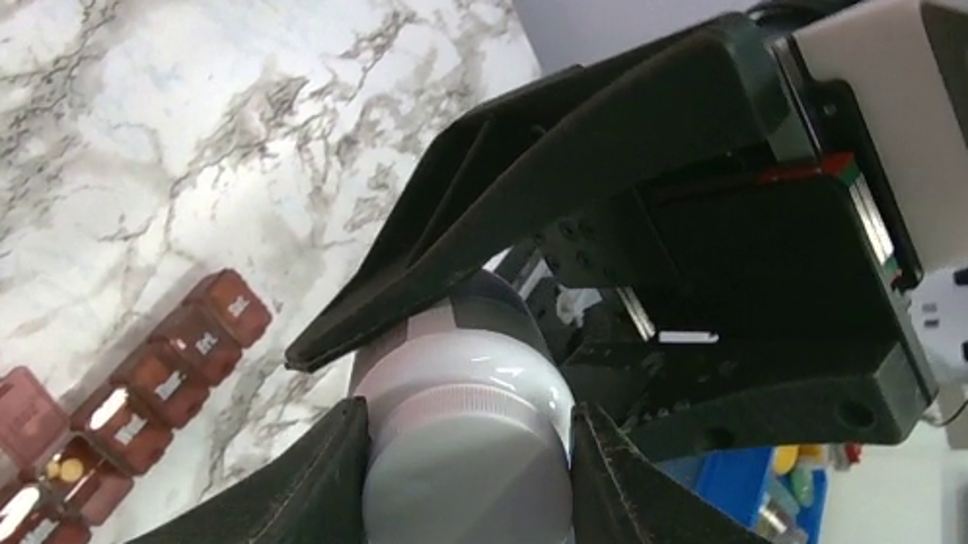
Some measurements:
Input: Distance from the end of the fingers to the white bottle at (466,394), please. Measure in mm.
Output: 13
